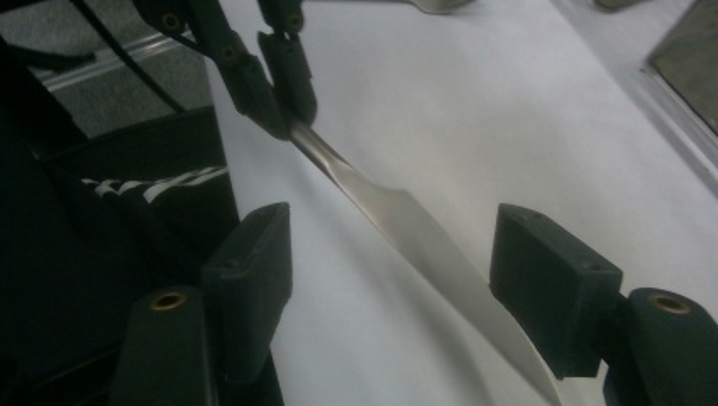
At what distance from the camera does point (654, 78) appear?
0.222 m
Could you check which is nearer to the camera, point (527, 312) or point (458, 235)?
Point (527, 312)
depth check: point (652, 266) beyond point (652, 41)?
Nope
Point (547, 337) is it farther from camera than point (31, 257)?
Nope
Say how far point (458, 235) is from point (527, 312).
0.112 m
